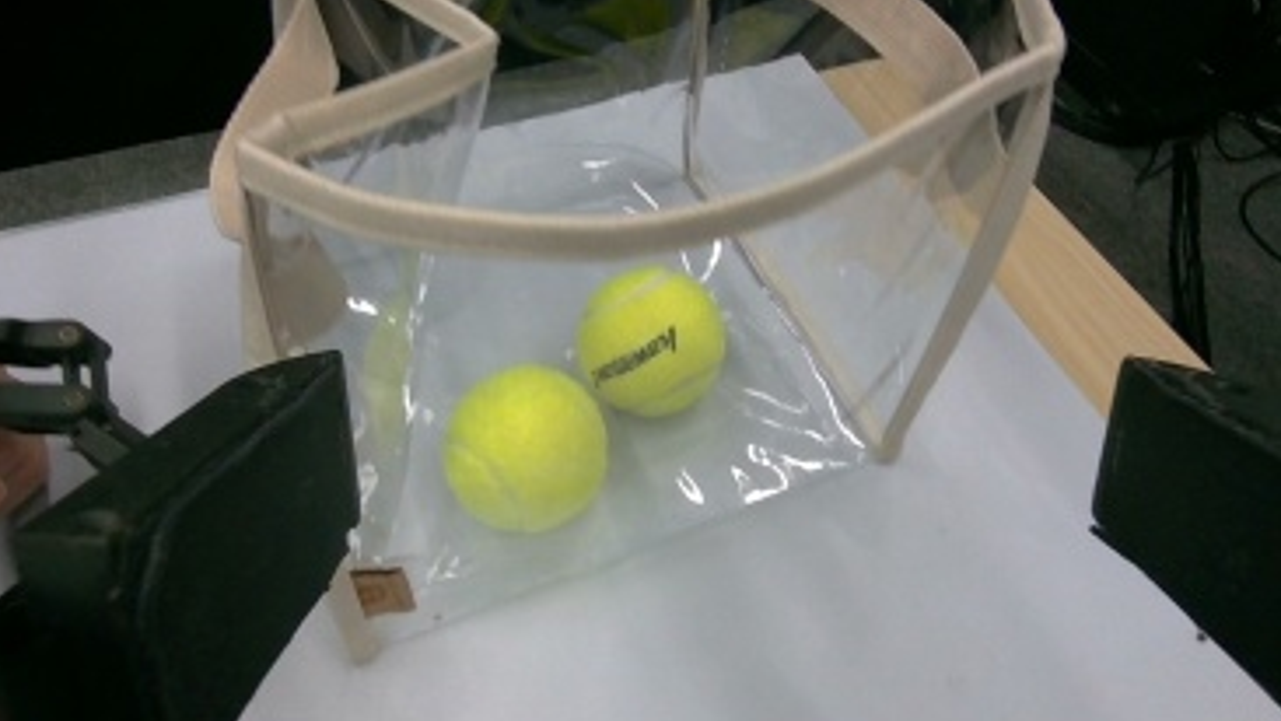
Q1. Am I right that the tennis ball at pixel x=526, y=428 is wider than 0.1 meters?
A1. no

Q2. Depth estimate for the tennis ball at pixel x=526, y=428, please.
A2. 28.9 centimeters

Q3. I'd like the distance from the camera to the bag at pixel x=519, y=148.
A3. 45.7 centimeters

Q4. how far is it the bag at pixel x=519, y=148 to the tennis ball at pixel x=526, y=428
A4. 22.6 centimeters

